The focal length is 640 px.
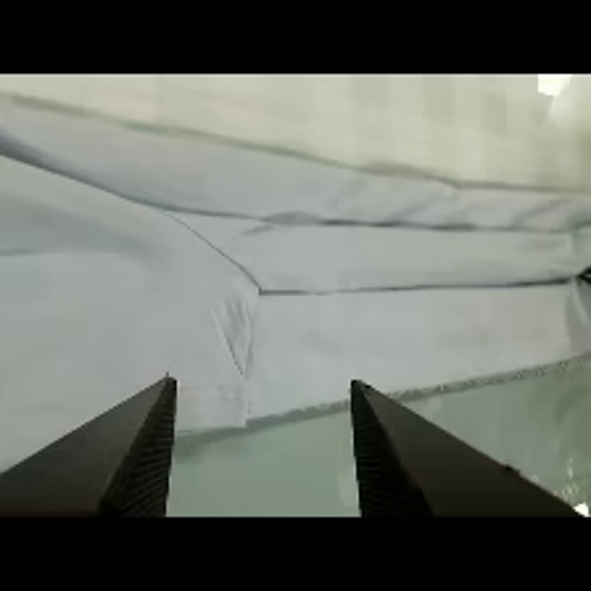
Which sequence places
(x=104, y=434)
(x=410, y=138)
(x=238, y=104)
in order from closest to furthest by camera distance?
(x=104, y=434)
(x=238, y=104)
(x=410, y=138)

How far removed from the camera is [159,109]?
0.361 meters

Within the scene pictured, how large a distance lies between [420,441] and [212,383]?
0.921 feet

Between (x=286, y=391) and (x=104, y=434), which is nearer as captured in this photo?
(x=104, y=434)

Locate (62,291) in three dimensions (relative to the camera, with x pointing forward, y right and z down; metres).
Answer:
(0.319, -0.107, -0.007)

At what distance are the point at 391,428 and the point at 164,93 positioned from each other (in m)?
0.313

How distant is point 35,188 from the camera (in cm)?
31.5

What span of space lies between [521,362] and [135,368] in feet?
1.169

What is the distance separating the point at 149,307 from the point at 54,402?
70mm

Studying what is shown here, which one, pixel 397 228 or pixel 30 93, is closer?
pixel 30 93

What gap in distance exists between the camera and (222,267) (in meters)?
0.376

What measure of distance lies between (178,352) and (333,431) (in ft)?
0.412

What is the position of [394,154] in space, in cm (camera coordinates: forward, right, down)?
(47.4, 8.9, -11.3)

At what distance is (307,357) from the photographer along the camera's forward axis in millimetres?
409

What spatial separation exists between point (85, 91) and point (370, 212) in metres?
0.211

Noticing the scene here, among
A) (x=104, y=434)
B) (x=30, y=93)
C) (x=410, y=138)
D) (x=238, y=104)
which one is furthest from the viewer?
(x=410, y=138)

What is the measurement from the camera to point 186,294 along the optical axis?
0.360 metres

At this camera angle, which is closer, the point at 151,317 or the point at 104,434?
the point at 104,434

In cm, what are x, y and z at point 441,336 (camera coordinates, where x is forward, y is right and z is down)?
(49.0, 12.8, 2.4)

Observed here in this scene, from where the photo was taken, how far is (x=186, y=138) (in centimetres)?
36.9

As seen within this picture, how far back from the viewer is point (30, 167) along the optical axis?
31.5cm

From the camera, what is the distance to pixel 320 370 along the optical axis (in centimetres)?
41.5

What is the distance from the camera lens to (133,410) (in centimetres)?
10.2
